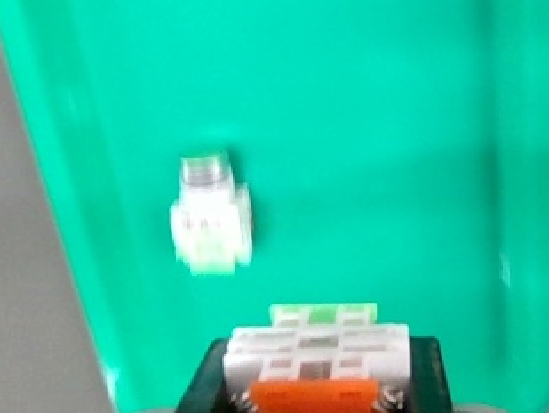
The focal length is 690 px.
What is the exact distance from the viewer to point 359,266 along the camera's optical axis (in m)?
0.40

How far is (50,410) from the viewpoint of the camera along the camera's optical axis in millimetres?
491

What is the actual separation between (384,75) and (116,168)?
0.524ft

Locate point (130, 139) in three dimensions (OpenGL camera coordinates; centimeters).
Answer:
(-7.8, 3.7, -39.1)

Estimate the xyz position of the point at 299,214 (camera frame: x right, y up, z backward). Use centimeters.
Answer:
(1.5, -0.4, -39.5)

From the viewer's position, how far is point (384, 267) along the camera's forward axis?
40.1 centimetres

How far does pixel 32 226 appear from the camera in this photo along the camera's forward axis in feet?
1.40

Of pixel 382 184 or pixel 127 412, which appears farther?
pixel 127 412

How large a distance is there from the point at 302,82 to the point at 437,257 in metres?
0.13

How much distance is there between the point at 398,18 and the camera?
0.33m

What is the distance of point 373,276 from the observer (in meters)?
0.41

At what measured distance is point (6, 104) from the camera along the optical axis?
39.3 centimetres

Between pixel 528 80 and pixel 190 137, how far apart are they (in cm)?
18.2

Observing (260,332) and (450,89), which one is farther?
(450,89)

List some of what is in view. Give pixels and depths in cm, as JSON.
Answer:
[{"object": "green tray", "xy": [384, 34], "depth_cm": 34.0}]

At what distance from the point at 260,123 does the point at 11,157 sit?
5.67 inches

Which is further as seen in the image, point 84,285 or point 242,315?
point 242,315

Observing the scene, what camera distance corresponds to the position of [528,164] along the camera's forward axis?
32.8 centimetres
